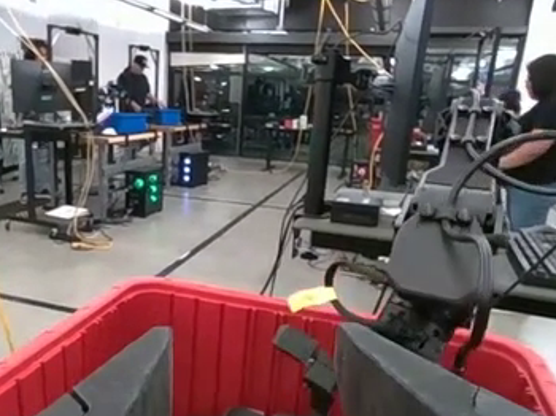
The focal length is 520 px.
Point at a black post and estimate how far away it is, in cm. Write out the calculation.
Pixel: (324, 78)
Edge pixels: (311, 215), (328, 51)
Size in the image = sqrt((328 - 311)^2 + (215 - 51)^2) = 165 px
Physical size: about 37.8 cm
Depth = focal length * physical size / size in the image = 520 * 37.8 / 165 = 119.1 cm
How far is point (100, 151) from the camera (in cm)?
447.0
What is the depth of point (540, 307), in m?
1.031
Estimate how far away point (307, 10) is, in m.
5.457
